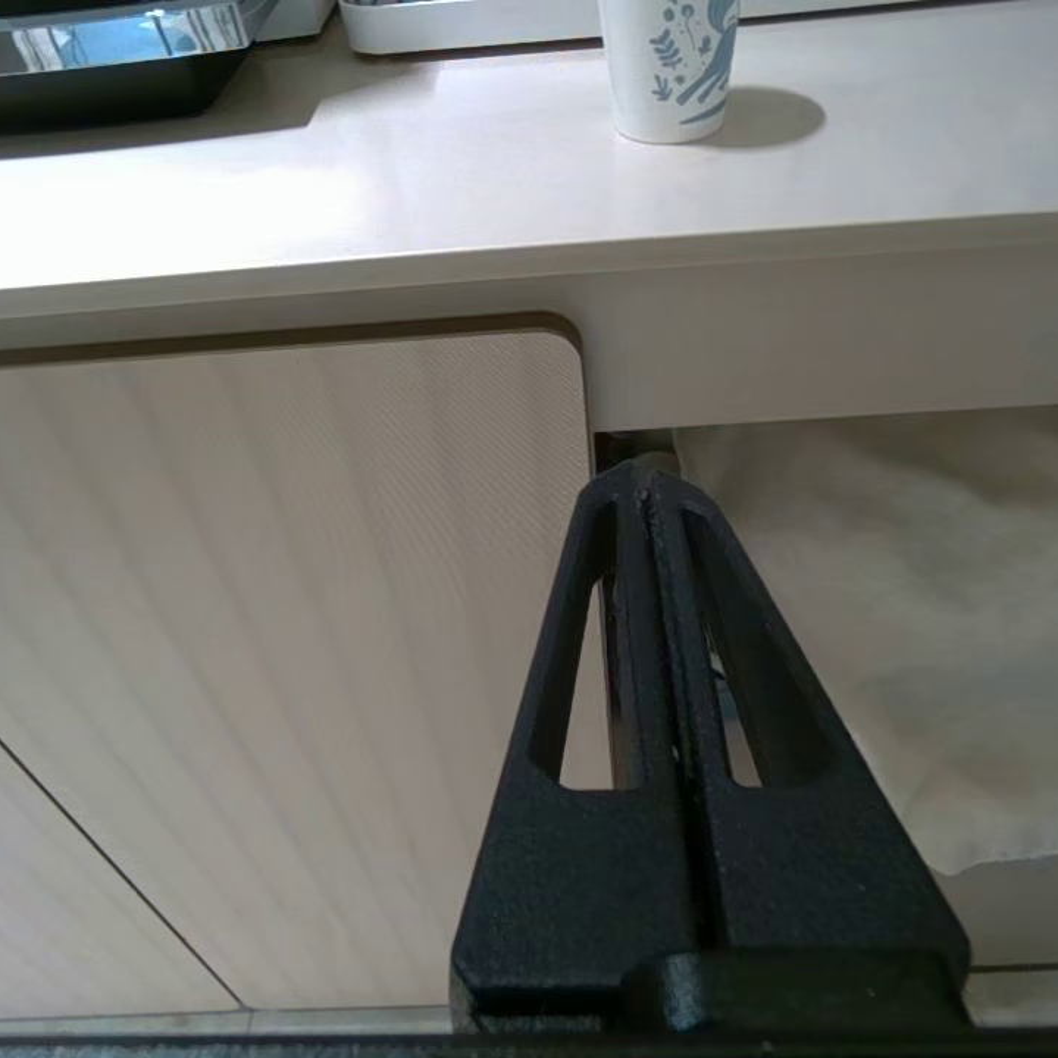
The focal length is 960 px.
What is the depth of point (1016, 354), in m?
0.432
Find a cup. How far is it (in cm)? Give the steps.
Pixel: (654, 63)
Opposite edges: (610, 72), (731, 72)
Size in the image = 731 - 610 = 121 px
Actual size ≈ 5.4 cm
Distance from the camera = focal length * actual size / size in the image = 960 * 5.4 / 121 = 42.8 cm
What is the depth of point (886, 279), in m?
0.402
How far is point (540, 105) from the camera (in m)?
0.491
